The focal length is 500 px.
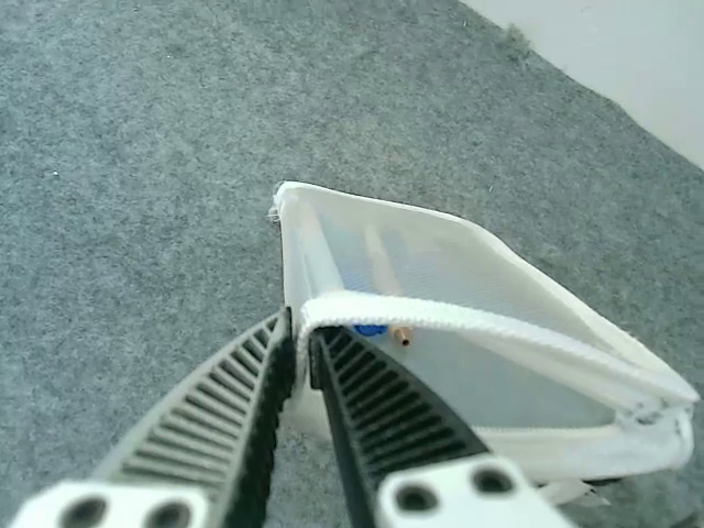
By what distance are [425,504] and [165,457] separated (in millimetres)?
43

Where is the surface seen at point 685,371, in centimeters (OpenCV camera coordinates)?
(22.0, 6.9, 32.7)

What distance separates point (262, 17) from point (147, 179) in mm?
177

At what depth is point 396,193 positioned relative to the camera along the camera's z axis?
13.77 inches

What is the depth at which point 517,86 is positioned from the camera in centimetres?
41.8

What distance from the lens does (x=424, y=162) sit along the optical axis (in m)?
0.365

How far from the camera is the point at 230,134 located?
345mm

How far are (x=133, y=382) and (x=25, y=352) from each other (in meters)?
0.059

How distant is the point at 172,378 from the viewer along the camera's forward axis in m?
0.269

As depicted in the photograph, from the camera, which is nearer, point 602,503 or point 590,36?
point 602,503

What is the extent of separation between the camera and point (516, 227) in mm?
358

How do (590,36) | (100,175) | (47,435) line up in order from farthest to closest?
(590,36)
(100,175)
(47,435)

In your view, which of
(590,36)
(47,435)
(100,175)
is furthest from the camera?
(590,36)

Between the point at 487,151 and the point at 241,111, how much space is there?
0.186 meters

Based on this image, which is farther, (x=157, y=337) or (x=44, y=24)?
(x=44, y=24)

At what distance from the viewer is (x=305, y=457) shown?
26.0 cm

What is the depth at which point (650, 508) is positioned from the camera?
282mm

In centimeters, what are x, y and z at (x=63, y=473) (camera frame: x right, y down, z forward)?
(-14.0, 10.1, 24.3)

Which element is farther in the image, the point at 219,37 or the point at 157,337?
the point at 219,37

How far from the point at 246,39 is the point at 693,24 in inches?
13.42

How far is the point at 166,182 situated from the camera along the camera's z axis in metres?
0.322

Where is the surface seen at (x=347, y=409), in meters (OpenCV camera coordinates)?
(-0.001, 0.028, 0.097)

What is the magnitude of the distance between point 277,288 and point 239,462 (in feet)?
0.714
